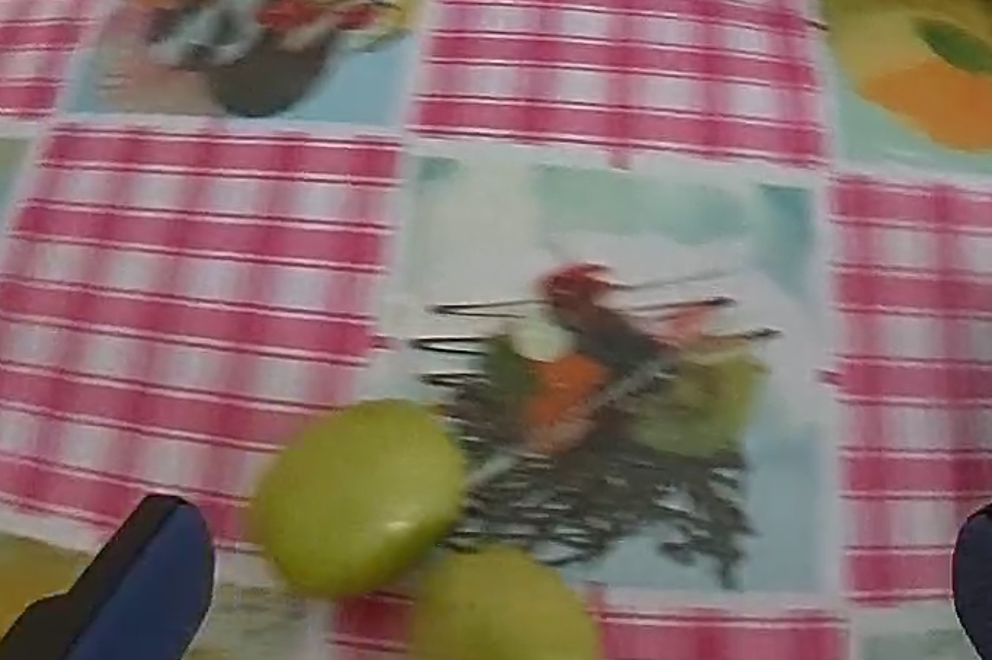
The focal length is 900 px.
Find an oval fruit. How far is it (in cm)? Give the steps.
Position in the image: (361, 492)
Edge pixels: (304, 429), (414, 561)
Size in pixels = sqrt((414 - 304)^2 + (561 - 429)^2) = 172 px
Real size ≈ 3.7 cm
Depth = focal length * real size / size in pixels = 900 * 3.7 / 172 = 19.4 cm
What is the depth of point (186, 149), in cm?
25.4
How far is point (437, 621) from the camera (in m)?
0.17
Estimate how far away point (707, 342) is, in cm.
23.4
